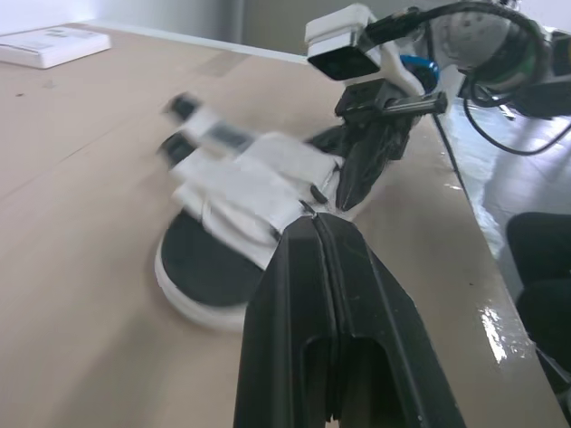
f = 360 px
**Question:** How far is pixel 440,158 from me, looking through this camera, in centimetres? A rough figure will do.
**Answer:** The camera is separated from pixel 440,158 by 43 cm.

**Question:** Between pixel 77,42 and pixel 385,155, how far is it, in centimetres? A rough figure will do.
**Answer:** From pixel 385,155 to pixel 77,42 it is 55 cm.

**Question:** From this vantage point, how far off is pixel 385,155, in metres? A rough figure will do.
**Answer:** From the lens, pixel 385,155 is about 0.26 m away.

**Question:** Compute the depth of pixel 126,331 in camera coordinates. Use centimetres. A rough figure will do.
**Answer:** The depth of pixel 126,331 is 18 cm.

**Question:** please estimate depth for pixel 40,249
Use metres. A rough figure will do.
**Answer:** The camera sees pixel 40,249 at a depth of 0.22 m.

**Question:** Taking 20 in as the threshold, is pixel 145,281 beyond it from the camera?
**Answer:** Nope

